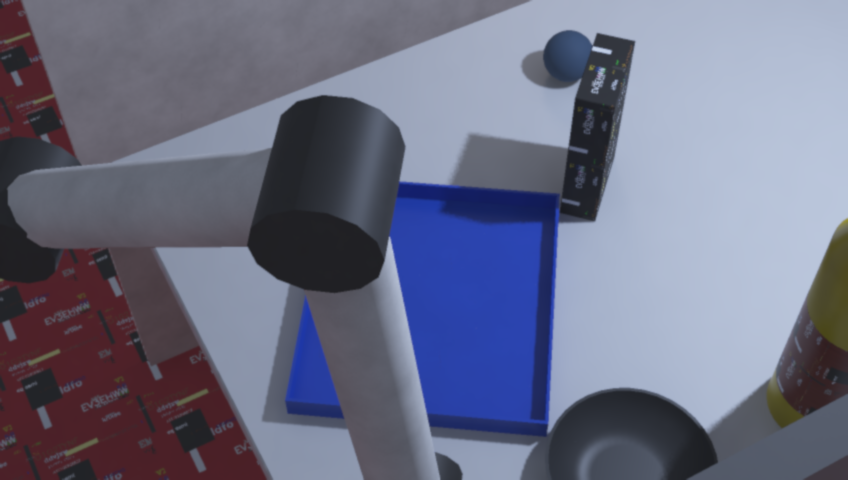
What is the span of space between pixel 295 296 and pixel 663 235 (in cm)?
37.6

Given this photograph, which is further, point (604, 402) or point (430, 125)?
point (430, 125)

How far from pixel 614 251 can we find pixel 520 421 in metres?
0.23

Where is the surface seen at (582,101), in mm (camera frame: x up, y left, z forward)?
(127, -145, 1144)

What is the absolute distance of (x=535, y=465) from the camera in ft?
3.65

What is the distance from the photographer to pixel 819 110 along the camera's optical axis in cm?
136.5

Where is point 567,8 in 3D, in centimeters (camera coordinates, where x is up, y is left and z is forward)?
(27.2, -16.8, 146.4)

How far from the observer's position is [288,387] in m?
1.13

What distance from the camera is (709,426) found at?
3.724 feet

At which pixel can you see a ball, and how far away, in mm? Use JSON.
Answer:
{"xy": [567, 55], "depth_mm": 1349}

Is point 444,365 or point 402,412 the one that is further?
point 444,365

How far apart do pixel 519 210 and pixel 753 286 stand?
0.24m

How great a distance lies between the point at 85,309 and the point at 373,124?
1.62 m

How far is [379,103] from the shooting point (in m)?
1.38

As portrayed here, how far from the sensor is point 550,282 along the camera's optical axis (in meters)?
1.23

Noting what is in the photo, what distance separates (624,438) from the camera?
1.12m

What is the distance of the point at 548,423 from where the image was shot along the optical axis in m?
1.11

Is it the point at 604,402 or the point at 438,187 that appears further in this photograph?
the point at 438,187
